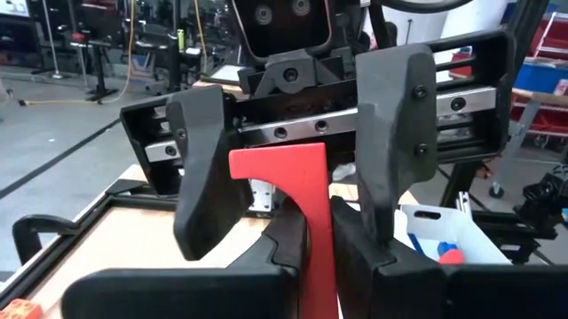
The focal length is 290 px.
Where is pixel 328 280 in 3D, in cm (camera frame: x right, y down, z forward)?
(1.3, 3.6, 8.8)

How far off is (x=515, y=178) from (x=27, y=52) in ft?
23.168

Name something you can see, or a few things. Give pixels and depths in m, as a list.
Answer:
- red block [276, 173]: 0.091 m

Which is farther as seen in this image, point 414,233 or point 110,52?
point 110,52

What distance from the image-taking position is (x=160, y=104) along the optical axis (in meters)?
0.144

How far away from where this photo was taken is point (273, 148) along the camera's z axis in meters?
0.091

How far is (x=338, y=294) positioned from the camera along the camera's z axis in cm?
8.4

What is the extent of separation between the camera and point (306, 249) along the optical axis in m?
0.083

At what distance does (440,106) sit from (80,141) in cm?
359.3

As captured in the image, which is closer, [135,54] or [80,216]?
[80,216]

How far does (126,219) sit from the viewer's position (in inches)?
22.26

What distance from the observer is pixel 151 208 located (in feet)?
1.979

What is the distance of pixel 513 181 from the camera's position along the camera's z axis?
2974mm

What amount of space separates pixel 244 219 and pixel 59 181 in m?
2.369

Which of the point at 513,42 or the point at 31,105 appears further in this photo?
the point at 31,105

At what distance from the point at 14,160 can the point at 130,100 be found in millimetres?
2192

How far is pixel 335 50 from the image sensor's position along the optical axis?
14.5 centimetres

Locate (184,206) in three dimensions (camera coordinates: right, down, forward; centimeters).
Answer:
(-2.9, 1.2, 8.1)
